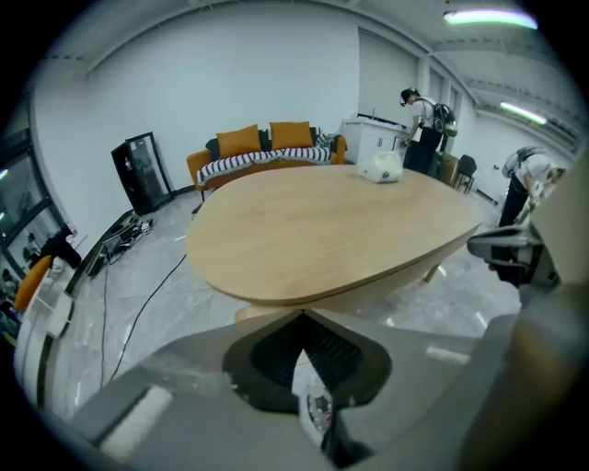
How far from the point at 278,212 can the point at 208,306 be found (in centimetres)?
61.3

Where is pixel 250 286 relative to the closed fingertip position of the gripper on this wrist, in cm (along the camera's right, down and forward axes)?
(-6.1, 0.0, 3.6)

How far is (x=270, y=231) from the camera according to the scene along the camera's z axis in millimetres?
217

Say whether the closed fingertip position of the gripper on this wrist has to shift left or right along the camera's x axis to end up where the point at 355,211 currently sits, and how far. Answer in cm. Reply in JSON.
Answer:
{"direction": "right", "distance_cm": 10.4}

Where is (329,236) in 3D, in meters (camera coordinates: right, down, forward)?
(0.047, -0.003, 0.203)

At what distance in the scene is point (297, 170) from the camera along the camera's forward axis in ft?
1.59

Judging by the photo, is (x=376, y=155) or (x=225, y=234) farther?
(x=376, y=155)

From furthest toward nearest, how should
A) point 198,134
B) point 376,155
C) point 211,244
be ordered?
1. point 198,134
2. point 376,155
3. point 211,244

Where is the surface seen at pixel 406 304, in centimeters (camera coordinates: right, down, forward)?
(51.6, 31.4, 53.1)

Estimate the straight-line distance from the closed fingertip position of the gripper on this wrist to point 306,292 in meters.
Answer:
0.03

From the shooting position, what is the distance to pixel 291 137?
1555mm

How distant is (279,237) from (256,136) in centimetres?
190.1

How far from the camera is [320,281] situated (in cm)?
14.9

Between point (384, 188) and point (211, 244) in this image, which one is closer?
point (211, 244)

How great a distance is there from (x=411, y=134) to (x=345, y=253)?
2.64 m

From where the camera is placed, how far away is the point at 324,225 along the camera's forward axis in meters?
0.22

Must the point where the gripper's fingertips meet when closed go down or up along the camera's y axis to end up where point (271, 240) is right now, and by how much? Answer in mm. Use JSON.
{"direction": "up", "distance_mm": 50}

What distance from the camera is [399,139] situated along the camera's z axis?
1.53 metres

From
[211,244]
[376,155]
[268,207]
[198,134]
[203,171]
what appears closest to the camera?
[211,244]

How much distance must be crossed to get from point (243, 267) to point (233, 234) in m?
0.07

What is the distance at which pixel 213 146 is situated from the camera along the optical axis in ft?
4.85

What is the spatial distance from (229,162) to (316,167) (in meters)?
1.22

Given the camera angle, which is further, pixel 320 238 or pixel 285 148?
pixel 285 148

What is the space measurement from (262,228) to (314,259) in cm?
10.3

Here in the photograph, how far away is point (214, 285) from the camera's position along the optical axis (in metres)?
0.14

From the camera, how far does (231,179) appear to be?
1347mm

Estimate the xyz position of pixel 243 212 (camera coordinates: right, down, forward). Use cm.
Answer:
(-10.9, -5.1, 26.4)
